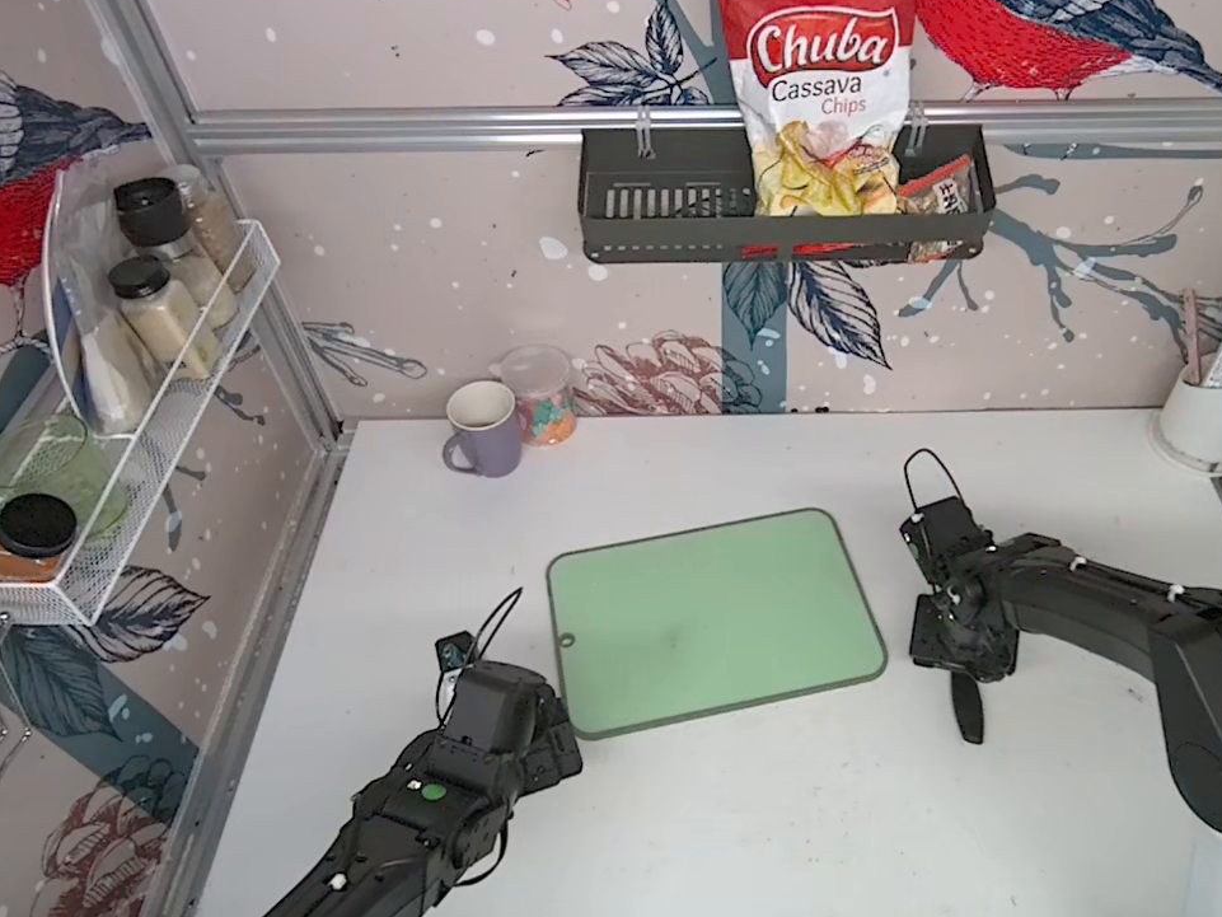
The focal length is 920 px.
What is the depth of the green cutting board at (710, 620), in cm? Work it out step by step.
Physical size ≈ 35.6 cm
Endpoints: (554, 651), (866, 590)
Size in the image = √((866 - 554)² + (651 - 590)²) = 318 px
Depth = focal length · physical size / size in the image = 920 · 35.6 / 318 = 103.0 cm
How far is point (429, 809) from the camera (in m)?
0.61
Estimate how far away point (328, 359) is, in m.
1.20
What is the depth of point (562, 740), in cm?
80.5
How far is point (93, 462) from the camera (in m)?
0.70
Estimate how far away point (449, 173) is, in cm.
102.0
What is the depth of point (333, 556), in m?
1.11
